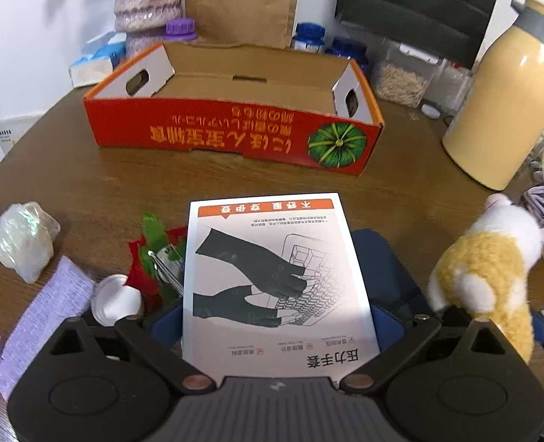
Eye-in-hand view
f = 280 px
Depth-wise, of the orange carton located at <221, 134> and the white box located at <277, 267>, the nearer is the white box.
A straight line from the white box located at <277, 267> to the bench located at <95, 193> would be 22.0cm long.
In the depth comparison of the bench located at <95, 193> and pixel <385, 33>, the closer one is the bench located at <95, 193>.
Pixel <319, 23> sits 44.9cm from the camera.
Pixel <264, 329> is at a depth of 12.1cm.
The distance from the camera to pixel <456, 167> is 35.1cm.
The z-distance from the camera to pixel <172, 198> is 25.0cm.
